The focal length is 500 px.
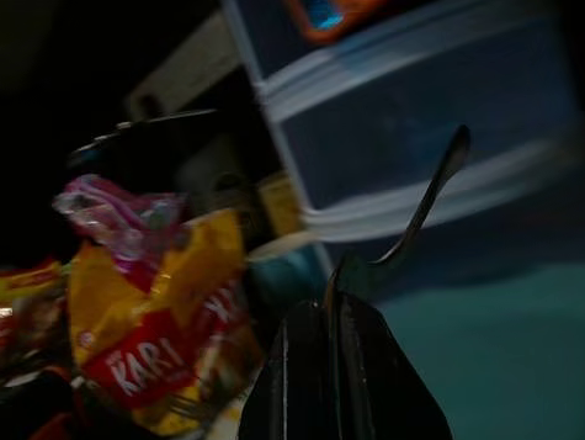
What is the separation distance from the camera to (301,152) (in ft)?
1.393

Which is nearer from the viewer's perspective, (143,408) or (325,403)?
(325,403)

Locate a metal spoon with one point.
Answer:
(420, 215)

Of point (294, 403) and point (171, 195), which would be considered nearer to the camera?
point (294, 403)

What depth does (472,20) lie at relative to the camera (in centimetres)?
35.1

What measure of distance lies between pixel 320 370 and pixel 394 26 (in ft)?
1.054

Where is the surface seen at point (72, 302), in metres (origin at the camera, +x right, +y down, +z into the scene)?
(-0.195, 0.073, 0.432)

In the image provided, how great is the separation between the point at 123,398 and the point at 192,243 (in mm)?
142

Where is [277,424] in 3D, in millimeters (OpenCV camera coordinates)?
(-2, 29, 69)

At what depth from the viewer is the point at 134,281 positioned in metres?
0.420

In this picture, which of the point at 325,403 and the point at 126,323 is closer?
the point at 325,403

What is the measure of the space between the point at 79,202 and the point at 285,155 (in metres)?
0.182

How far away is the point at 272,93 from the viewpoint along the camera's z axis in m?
0.417

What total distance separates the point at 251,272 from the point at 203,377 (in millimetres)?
109

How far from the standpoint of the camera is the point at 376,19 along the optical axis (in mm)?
352

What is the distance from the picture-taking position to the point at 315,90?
1.295ft

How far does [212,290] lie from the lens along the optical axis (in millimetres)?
422

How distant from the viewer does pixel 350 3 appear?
35.8cm
